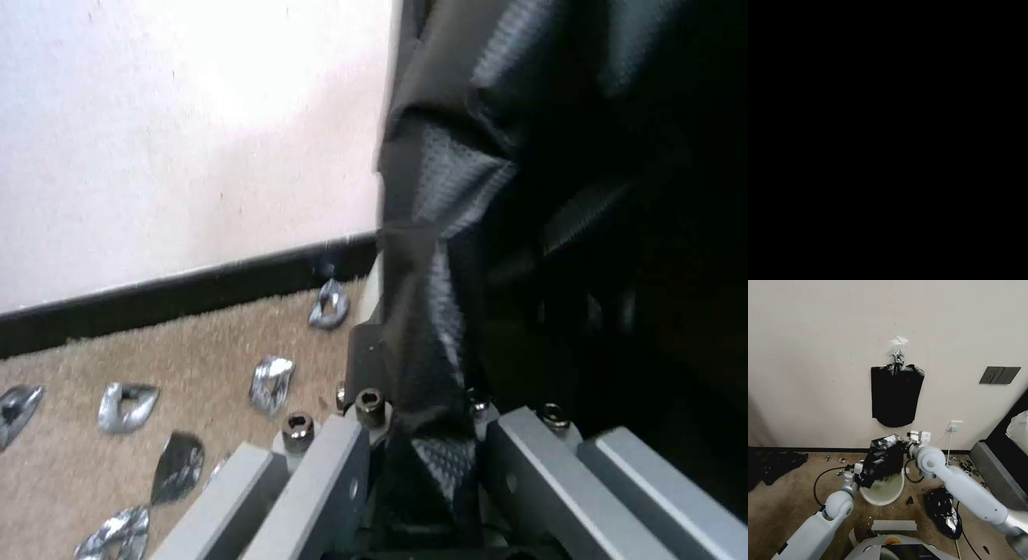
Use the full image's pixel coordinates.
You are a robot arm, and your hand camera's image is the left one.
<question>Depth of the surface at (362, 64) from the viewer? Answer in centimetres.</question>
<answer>40.3 cm</answer>
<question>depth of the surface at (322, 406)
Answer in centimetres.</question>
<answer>44.6 cm</answer>
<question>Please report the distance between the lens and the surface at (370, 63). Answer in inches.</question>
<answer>15.9 in</answer>
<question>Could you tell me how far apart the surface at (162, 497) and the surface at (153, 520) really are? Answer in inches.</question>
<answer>0.7 in</answer>
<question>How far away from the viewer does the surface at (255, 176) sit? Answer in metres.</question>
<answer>0.447 m</answer>
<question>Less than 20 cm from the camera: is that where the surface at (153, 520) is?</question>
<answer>no</answer>
